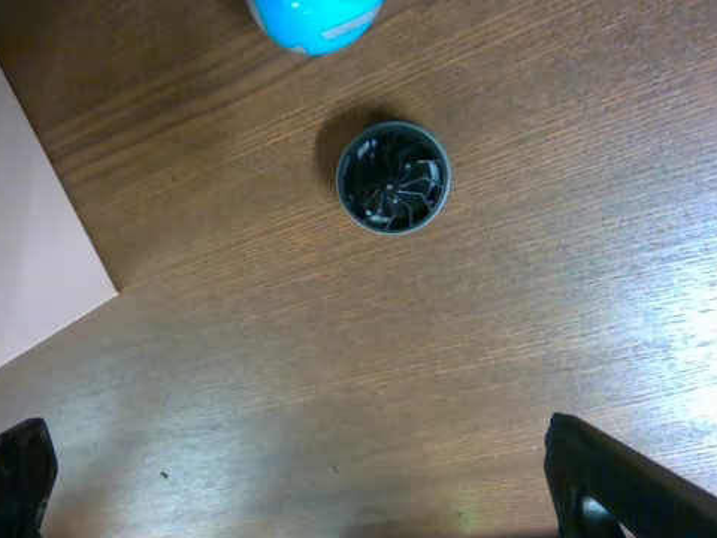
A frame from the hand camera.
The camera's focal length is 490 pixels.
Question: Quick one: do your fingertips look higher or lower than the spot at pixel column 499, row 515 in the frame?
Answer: Higher

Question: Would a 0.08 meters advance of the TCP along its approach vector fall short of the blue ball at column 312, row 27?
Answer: Yes

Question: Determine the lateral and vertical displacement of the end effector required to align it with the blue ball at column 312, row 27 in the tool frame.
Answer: Right 0.010 meters, up 0.078 meters

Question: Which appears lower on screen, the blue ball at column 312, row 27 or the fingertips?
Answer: The fingertips

